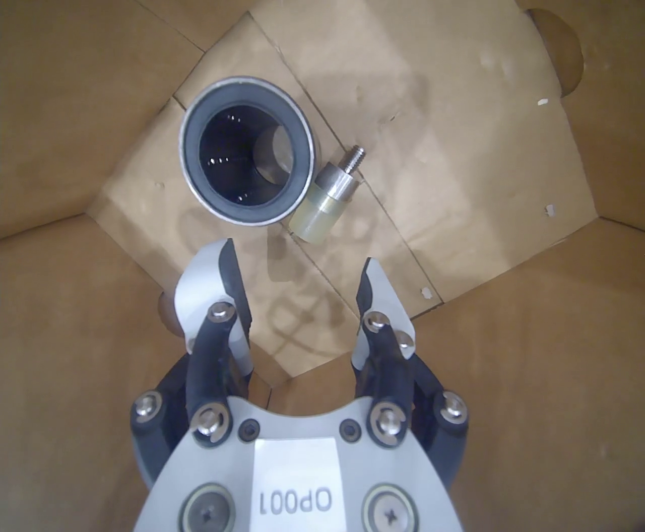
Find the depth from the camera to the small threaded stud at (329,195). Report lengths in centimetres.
13.6 centimetres.
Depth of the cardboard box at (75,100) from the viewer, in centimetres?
9.7 centimetres.
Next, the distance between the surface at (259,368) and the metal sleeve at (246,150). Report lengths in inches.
7.3 inches.
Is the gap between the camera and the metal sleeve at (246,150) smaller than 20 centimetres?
Yes.
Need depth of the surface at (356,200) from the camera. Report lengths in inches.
6.1 inches.
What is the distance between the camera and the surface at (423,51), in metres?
0.119 metres.
